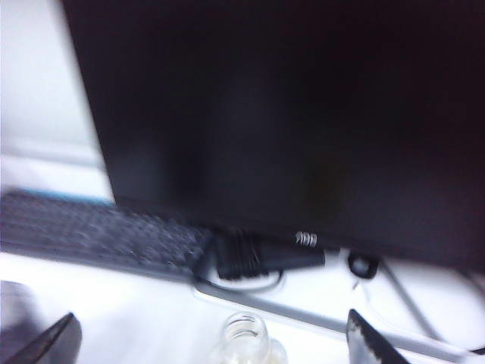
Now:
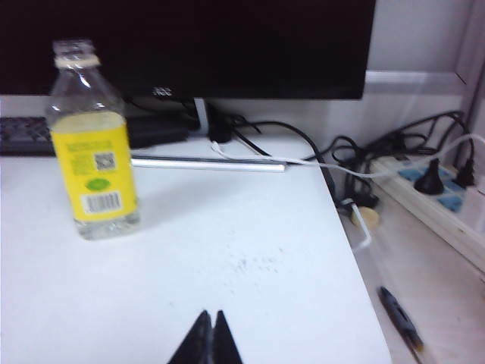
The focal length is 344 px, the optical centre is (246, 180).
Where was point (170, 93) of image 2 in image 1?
[316, 239]
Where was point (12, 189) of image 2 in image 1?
[146, 351]
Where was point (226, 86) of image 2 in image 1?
[392, 247]
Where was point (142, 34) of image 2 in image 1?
[294, 183]
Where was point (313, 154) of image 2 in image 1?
out of view
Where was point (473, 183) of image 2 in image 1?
out of view
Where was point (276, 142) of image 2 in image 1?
[437, 284]
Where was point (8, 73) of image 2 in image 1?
[143, 193]
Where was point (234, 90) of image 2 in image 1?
[401, 252]
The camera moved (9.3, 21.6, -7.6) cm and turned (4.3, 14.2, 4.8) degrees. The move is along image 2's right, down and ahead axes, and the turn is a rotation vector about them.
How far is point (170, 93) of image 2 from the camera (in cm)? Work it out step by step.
Same point in image 1: (316, 239)
Lens distortion: small
With the camera's turn undone = (316, 239) rotated by (-4.3, -14.2, -4.8) degrees = (236, 262)
Disparity in y = 262 - 93 = 169 px
Pixels from centre = 262 - 180 = 82 px
Depth = (focal length * move down - pixels from centre * move ahead) / disparity = (344 * 21.6 - 82 * (-7.6)) / 169 = (7430.4 - (-623.2)) / 169 = 8053.6 / 169 = 47.7 cm
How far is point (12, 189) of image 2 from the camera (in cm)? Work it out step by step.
Same point in image 1: (146, 351)
Lens distortion: small
With the camera's turn undone = (146, 351) rotated by (-4.3, -14.2, -4.8) degrees = (56, 419)
Disparity in y = 419 - 189 = 230 px
Pixels from centre = 419 - 180 = 239 px
Depth = (focal length * move down - pixels from centre * move ahead) / disparity = (344 * 21.6 - 239 * (-7.6)) / 230 = (7430.4 - (-1816.4)) / 230 = 9246.8 / 230 = 40.2 cm
